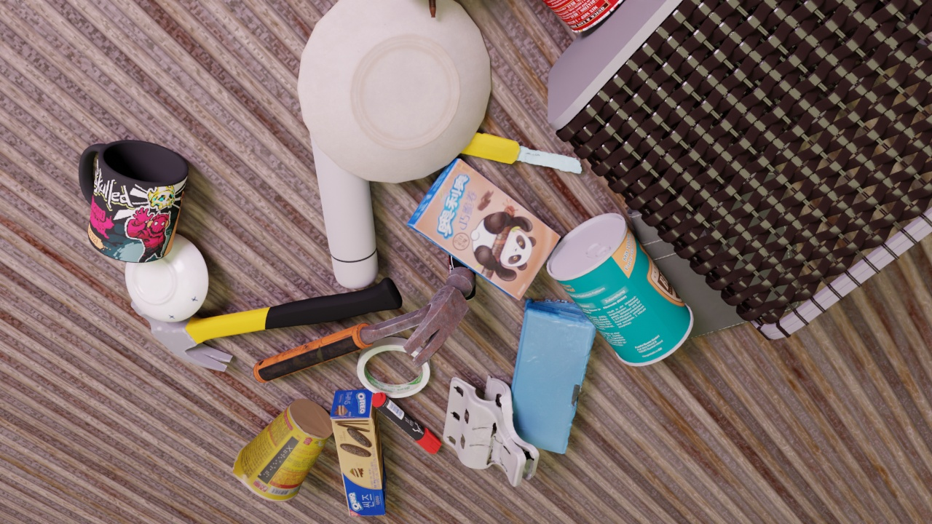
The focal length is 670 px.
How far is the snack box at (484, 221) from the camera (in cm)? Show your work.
Edge pixels: (430, 187), (542, 267)
Actual span across the line of sight ≈ 15.0 cm
Span in pixels = √((542 − 430)² + (267 − 187)²) = 138 px
Distance = focal length × actual span ÷ span in pixels = 670 × 15.0 ÷ 138 = 72.8 cm
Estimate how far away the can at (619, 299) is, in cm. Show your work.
Edge pixels: (573, 228), (668, 356)
Actual span across the line of sight ≈ 17.8 cm
Span in pixels = √((668 − 573)² + (356 − 228)²) = 159 px
Distance = focal length × actual span ÷ span in pixels = 670 × 17.8 ÷ 159 = 75.0 cm
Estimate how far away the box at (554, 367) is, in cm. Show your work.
Edge pixels: (563, 301), (538, 448)
Actual span across the line of sight ≈ 19.6 cm
Span in pixels = √((563 − 538)² + (448 − 301)²) = 149 px
Distance = focal length × actual span ÷ span in pixels = 670 × 19.6 ÷ 149 = 88.1 cm
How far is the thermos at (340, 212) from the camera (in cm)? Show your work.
Edge pixels: (315, 143), (339, 283)
Actual span across the line of sight ≈ 15.1 cm
Span in pixels = √((339 − 315)² + (283 − 143)²) = 142 px
Distance = focal length × actual span ÷ span in pixels = 670 × 15.1 ÷ 142 = 71.2 cm
